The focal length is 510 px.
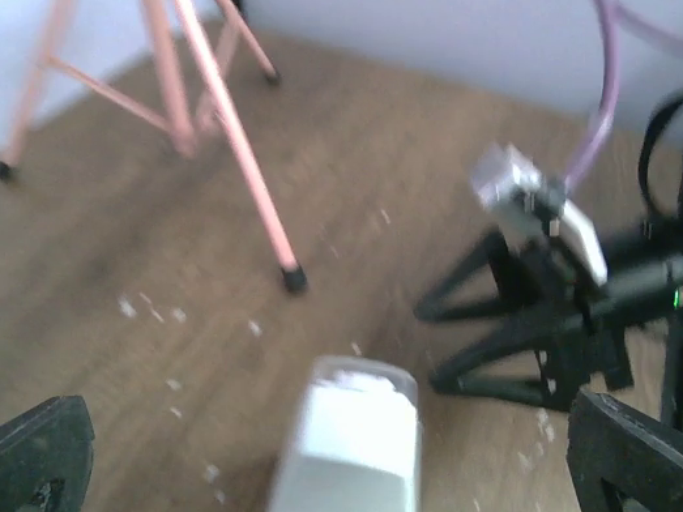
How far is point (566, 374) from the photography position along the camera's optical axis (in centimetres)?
26.7

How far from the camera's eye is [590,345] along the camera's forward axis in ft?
0.853

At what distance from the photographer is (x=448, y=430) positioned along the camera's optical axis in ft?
1.234

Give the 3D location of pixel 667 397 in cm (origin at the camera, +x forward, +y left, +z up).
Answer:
(40.2, -25.2, -10.9)

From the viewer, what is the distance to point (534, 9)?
2.079 feet

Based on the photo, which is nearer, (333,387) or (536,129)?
(333,387)

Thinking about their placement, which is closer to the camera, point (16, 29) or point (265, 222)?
point (265, 222)

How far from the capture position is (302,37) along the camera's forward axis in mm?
821

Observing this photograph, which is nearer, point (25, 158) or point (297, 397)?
point (297, 397)

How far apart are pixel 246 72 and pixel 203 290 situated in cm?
36.9

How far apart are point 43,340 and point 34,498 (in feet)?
1.258

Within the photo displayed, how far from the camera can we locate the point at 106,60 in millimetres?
662

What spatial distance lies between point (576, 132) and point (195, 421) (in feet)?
1.768

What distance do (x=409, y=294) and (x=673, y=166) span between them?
0.375 metres

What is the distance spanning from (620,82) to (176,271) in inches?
22.95

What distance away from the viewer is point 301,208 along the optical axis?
0.520 m

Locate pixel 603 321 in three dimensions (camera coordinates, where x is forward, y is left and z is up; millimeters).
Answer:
(257, -130, -33)

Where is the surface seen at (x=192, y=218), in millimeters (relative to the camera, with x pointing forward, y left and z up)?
(504, 148, 37)

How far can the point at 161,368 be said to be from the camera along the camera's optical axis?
15.66 inches

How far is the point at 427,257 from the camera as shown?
1.587 feet

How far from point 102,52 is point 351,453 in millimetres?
668

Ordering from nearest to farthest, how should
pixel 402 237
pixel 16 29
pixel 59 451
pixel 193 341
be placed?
pixel 59 451 → pixel 193 341 → pixel 402 237 → pixel 16 29

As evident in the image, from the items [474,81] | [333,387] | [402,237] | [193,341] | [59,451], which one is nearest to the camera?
[59,451]
